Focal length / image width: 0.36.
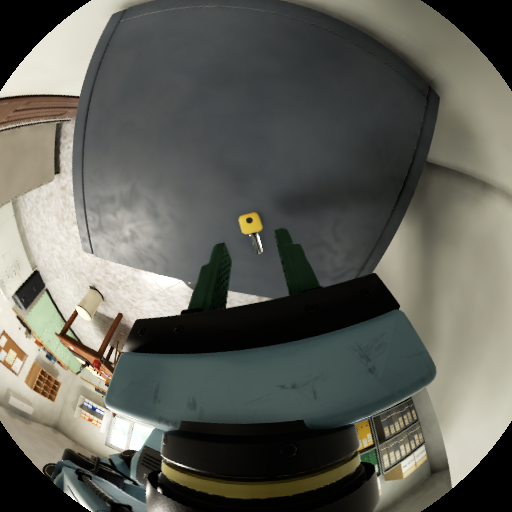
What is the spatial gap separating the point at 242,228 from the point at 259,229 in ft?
0.06

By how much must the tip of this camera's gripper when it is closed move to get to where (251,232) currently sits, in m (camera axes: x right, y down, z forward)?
(-0.002, -0.017, 0.045)

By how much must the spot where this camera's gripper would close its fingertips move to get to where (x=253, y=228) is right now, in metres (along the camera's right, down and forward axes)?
(0.001, -0.021, 0.043)

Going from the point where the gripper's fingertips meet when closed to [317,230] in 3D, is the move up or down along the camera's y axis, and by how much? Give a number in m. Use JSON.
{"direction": "up", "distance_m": 0.021}

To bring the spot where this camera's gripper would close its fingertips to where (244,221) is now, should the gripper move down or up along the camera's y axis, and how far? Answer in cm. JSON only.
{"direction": "up", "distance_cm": 2.8}

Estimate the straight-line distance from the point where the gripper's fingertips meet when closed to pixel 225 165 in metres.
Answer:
0.08

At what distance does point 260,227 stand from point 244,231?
18 mm

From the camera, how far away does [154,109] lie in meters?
0.12

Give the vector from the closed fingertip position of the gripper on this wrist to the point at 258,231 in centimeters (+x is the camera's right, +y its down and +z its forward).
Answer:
(0.6, -1.9, 4.7)

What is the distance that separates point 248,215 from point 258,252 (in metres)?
0.05

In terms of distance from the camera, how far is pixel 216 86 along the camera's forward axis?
0.380 feet

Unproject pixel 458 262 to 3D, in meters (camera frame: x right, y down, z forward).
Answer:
(0.506, 0.016, 0.255)

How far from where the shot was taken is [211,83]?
11.3 cm

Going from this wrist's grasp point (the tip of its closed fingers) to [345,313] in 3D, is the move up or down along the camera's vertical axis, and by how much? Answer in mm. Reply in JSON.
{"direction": "down", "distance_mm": 27}

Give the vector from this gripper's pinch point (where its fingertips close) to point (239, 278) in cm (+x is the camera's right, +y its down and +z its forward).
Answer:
(-1.8, 3.7, 8.2)

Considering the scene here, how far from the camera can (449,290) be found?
0.889ft

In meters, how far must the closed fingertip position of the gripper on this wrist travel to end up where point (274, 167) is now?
0.08

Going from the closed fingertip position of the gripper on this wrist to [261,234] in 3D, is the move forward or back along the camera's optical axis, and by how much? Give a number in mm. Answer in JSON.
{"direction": "forward", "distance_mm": 49}

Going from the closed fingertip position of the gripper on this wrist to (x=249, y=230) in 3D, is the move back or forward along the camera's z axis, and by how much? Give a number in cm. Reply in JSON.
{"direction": "forward", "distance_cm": 4.4}

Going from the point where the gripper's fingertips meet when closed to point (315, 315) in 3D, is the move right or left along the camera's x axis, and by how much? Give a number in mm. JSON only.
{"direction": "right", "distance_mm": 22}
